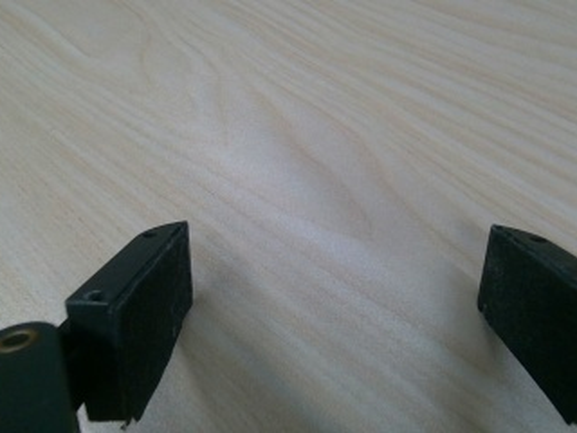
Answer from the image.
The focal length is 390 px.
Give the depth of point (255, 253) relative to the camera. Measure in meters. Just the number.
0.112
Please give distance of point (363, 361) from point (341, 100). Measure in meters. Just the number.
0.089
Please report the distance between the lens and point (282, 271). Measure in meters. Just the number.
0.109
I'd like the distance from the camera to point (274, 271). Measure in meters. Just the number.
0.109
